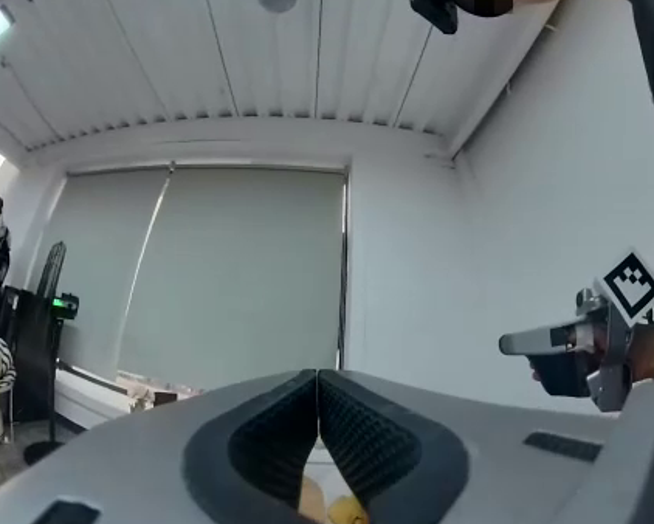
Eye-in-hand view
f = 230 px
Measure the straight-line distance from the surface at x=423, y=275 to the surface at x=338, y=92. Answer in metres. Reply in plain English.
distance from the surface at x=423, y=275 to the surface at x=338, y=92 is roughly 1.593 m
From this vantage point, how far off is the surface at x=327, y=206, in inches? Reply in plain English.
Along the camera's viewing axis, the surface at x=327, y=206 is 78.1 in out.
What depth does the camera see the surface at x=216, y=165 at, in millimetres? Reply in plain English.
The z-distance from the camera to the surface at x=216, y=165 is 1985 mm.
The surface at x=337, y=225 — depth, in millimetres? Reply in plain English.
The distance from the camera to the surface at x=337, y=225 is 1942 mm.
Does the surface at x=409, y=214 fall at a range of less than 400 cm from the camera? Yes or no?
Yes.
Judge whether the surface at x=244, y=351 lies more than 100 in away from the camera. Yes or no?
No.
